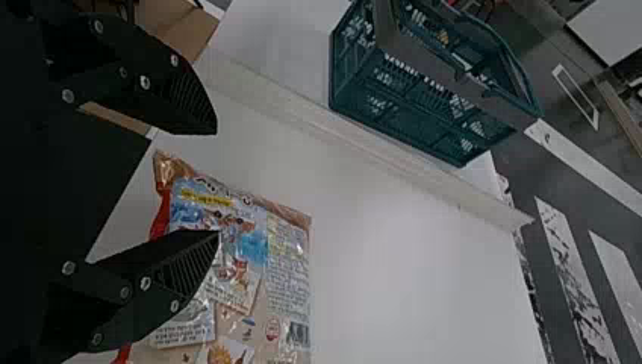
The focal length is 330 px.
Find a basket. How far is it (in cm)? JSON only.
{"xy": [420, 72], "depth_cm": 43.0}
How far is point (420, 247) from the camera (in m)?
0.458
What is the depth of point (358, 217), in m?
0.425
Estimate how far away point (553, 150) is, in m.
3.325
